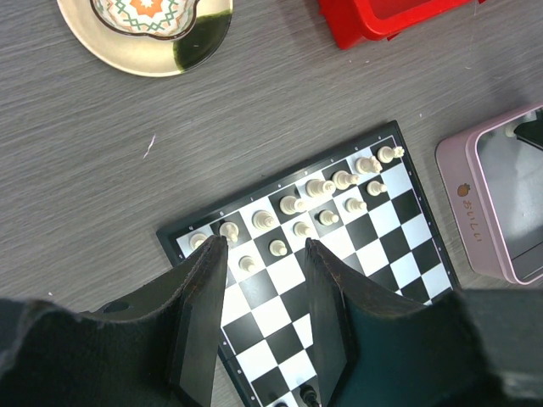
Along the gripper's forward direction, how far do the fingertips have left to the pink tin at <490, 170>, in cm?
Approx. 22.1cm.
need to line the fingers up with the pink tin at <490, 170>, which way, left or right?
Right for the pink tin at <490, 170>.
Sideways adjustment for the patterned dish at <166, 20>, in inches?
Looks like 3.6in left.
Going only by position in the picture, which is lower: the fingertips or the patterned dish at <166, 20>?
In the picture, the fingertips appear lower than the patterned dish at <166, 20>.
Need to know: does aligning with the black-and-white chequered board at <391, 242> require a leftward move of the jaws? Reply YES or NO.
NO
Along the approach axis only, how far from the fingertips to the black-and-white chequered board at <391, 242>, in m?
0.121m in the pointing direction.
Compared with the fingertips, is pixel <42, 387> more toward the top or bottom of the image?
Pixel <42, 387> is closer to the bottom edge than the fingertips.
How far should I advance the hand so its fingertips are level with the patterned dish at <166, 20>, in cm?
The patterned dish at <166, 20> is 24.5cm ahead.
